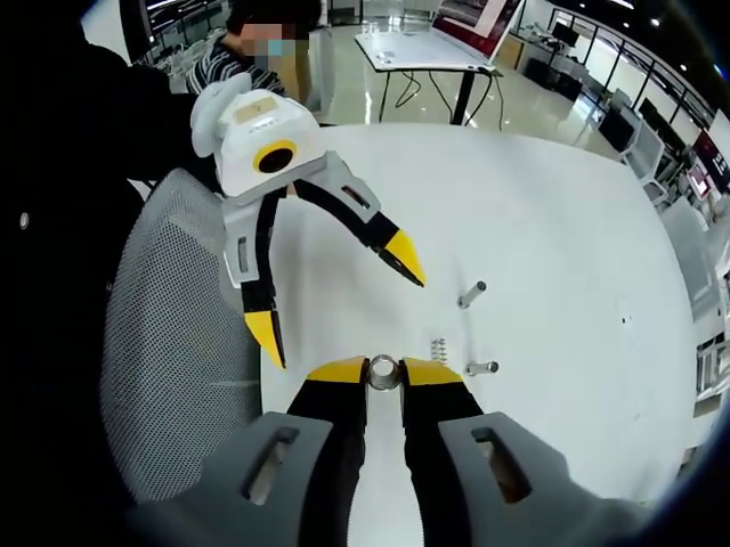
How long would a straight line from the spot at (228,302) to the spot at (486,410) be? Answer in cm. About 32.4 centimeters.
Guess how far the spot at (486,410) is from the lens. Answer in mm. About 216 millimeters.
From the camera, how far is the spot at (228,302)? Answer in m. About 0.243 meters.
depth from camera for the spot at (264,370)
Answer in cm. About 23.7 centimeters.
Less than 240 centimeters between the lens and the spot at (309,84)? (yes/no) Yes.
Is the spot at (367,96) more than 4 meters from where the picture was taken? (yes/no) No.
